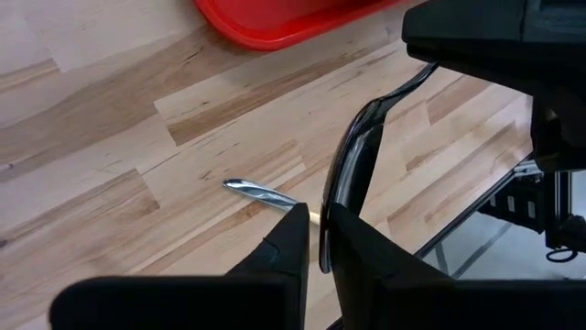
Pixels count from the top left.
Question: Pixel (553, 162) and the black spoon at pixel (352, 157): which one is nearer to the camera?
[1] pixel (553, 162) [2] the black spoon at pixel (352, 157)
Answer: [2] the black spoon at pixel (352, 157)

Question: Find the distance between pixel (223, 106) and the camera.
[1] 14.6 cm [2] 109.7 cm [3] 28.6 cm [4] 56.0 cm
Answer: [3] 28.6 cm

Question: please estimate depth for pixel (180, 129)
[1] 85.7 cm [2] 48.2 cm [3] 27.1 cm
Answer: [3] 27.1 cm

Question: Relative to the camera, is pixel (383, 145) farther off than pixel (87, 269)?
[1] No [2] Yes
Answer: [2] Yes

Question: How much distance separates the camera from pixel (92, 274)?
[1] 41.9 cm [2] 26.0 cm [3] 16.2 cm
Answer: [2] 26.0 cm

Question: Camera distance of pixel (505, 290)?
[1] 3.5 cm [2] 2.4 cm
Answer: [1] 3.5 cm

